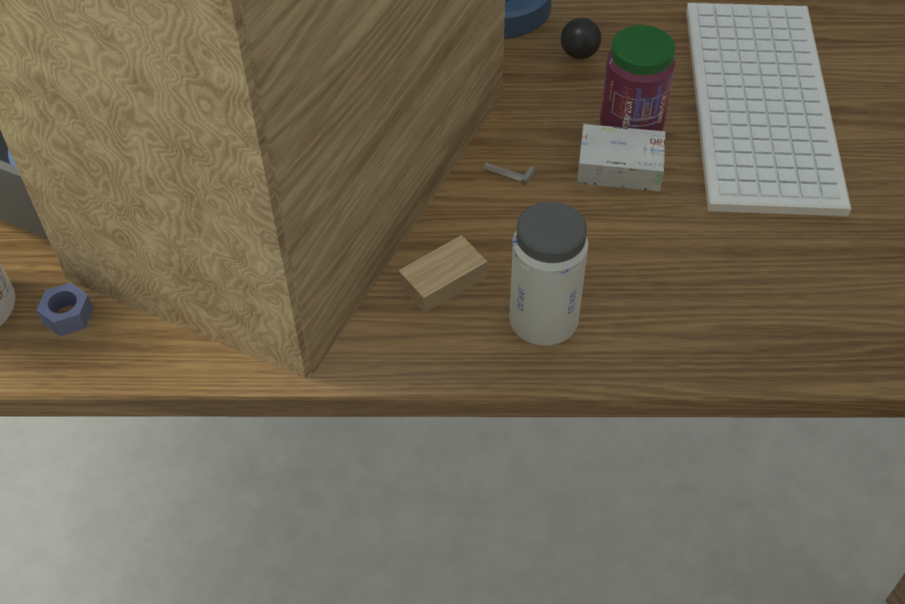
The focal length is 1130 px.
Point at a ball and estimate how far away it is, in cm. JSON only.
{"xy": [580, 38], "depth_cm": 116.5}
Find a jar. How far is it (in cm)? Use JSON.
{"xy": [638, 78], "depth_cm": 104.8}
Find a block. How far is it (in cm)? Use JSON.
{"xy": [442, 274], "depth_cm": 98.8}
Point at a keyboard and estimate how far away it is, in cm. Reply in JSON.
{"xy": [763, 112], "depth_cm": 111.9}
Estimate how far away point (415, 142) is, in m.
0.982
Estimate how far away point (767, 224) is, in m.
1.049
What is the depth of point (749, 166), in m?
1.074
